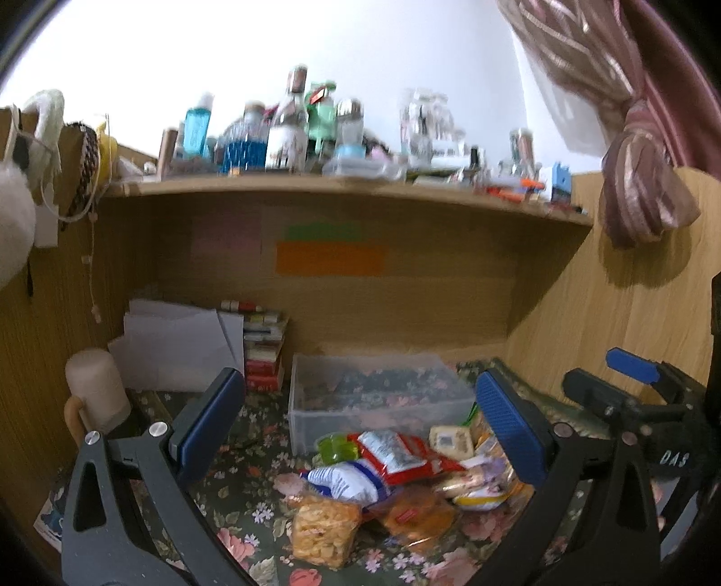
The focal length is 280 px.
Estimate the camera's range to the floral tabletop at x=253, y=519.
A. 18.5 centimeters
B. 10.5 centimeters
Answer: A
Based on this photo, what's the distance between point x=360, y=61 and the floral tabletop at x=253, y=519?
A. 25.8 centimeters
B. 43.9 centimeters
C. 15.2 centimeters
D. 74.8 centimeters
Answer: D
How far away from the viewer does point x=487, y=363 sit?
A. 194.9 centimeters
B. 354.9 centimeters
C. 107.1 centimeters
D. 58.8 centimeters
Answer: D
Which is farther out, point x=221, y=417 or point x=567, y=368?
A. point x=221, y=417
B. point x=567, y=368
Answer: B
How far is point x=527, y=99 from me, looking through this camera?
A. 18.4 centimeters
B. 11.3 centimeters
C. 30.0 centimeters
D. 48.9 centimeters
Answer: D
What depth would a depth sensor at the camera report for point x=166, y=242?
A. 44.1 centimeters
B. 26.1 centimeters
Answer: A
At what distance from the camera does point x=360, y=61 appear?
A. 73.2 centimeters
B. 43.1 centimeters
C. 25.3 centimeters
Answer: B
